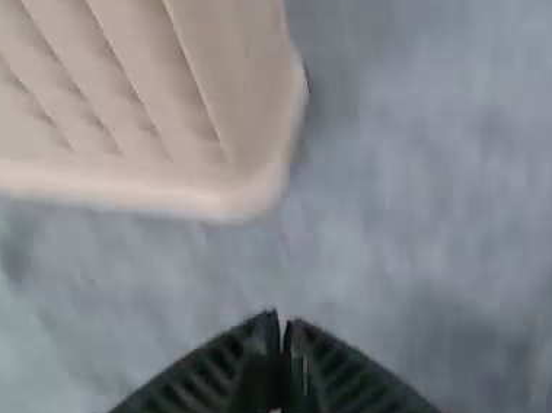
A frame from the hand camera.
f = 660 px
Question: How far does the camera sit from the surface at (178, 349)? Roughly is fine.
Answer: 20 centimeters.

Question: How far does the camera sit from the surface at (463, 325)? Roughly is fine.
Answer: 20 centimeters.

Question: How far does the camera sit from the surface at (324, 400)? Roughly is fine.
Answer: 10 centimeters.

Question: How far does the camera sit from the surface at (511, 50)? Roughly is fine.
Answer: 23 centimeters.

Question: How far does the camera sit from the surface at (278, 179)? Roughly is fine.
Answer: 22 centimeters.

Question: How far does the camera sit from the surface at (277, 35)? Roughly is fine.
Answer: 21 centimeters.

